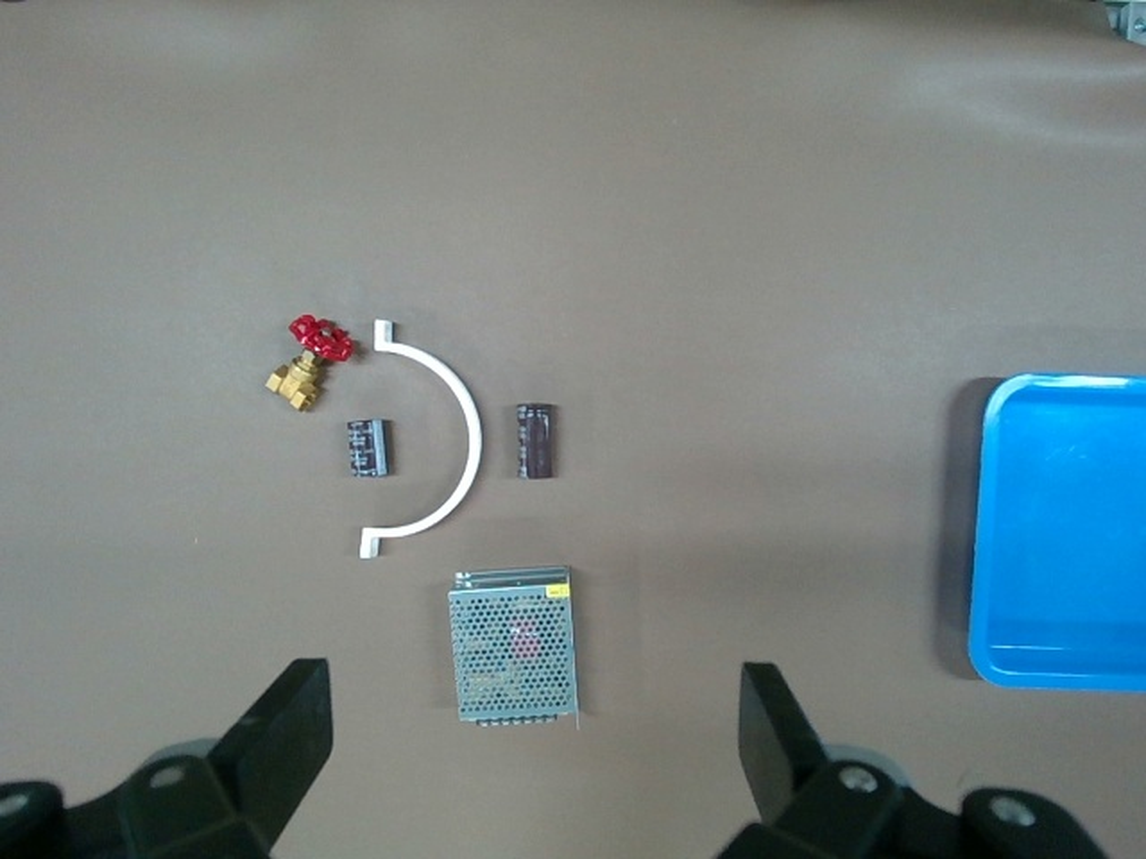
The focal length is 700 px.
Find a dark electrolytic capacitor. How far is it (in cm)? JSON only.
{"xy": [534, 416], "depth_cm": 56.6}
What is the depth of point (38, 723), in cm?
60.5
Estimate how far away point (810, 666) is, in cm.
60.7
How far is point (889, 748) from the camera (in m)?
0.612
